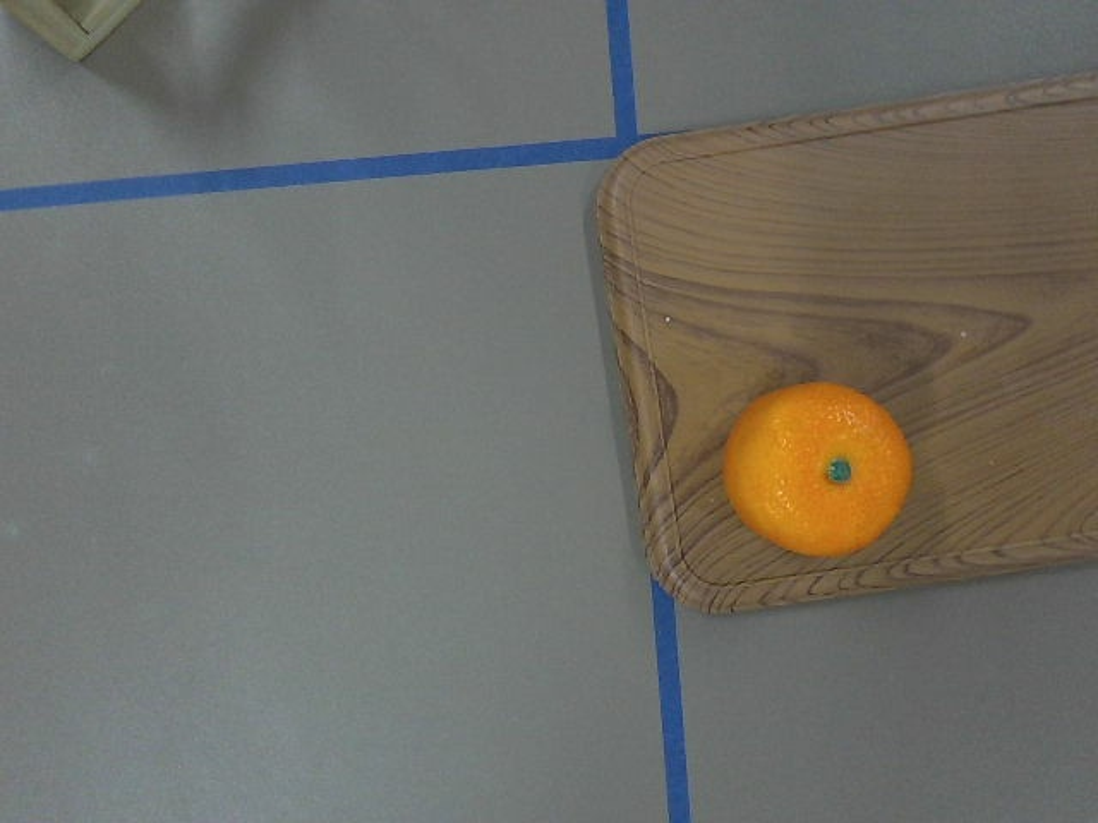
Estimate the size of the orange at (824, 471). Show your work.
Physical span ≈ 7.1 cm
Endpoints: (735, 427), (901, 510)
Span in pixels = √((901 - 735)² + (510 - 427)²) = 186 px
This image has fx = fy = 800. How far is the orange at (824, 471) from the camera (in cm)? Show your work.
Depth = focal length × physical span / span in pixels = 800 × 7.1 / 186 = 30.5 cm
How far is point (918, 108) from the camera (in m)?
0.36
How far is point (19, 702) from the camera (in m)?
0.38
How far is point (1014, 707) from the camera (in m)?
0.36
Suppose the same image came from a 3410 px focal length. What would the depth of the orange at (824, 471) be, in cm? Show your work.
Depth = focal length × physical span / span in pixels = 3410 × 7.1 / 186 = 130.2 cm
